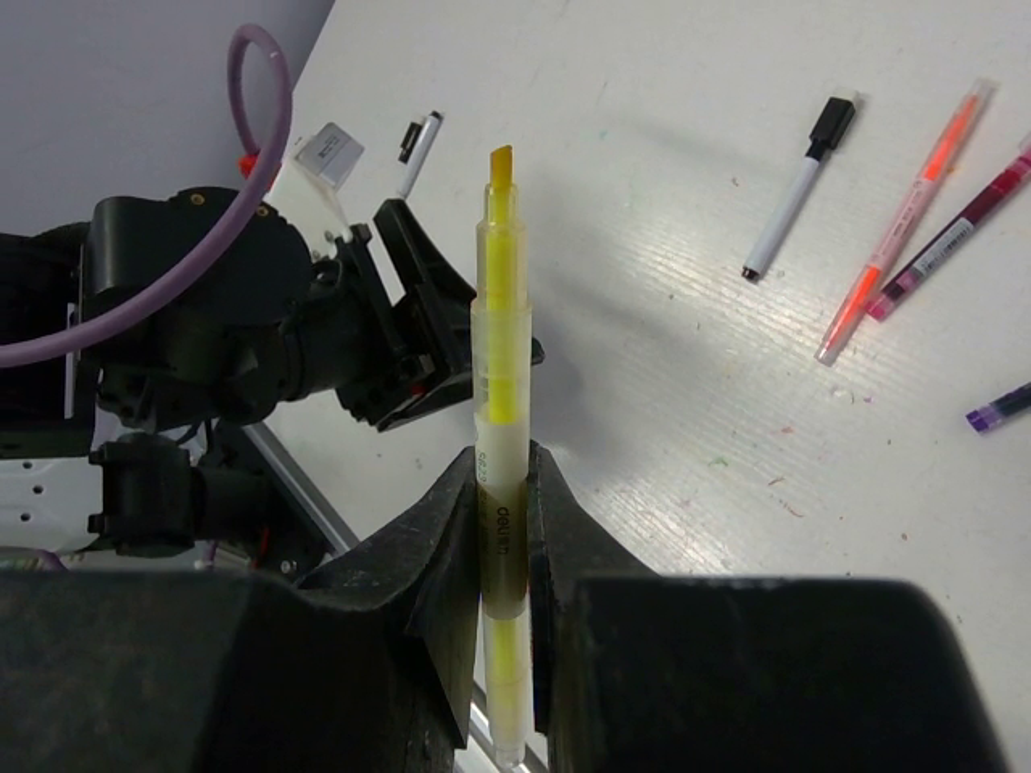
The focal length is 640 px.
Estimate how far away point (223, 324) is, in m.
0.217
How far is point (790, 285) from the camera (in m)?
0.345
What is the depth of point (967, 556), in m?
0.283
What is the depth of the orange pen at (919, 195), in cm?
30.6
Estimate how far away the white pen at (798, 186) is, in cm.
34.6
